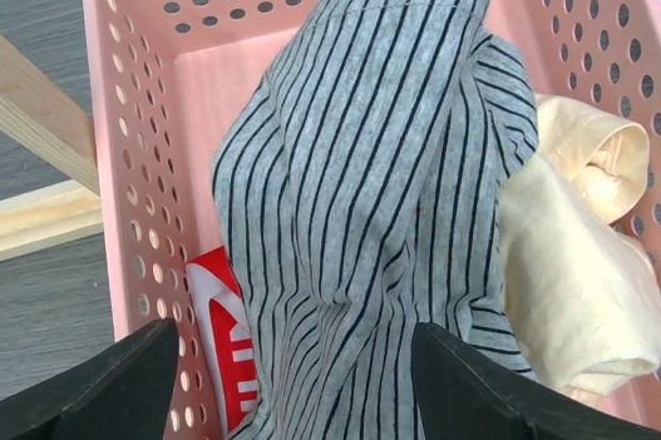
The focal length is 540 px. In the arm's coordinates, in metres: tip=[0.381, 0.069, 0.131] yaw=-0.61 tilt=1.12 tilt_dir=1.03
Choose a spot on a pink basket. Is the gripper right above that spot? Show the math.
Pink basket: pixel (192, 20)
Going straight down, the gripper lands at: (304, 344)
Error right in the picture: about -0.065 m
Error up in the picture: about 0.171 m
Picture right, in the arm's axes = (cos(yaw), sin(yaw)) = (cos(-0.61), sin(-0.61)) = (0.820, -0.573)
Picture up, in the arm's axes = (-sin(yaw), cos(yaw)) = (0.573, 0.820)
Move = error right * picture right + error up * picture up = -0.065 * (0.820, -0.573) + 0.171 * (0.573, 0.820) = (0.045, 0.177) m
Goal = tip + move = (0.381, 0.069) + (0.045, 0.177) = (0.426, 0.246) m
Distance to move = sqrt(0.045^2 + 0.177^2) = 0.183 m
Lined up (within 0.02 m)? 0.183 >= 0.02, so no
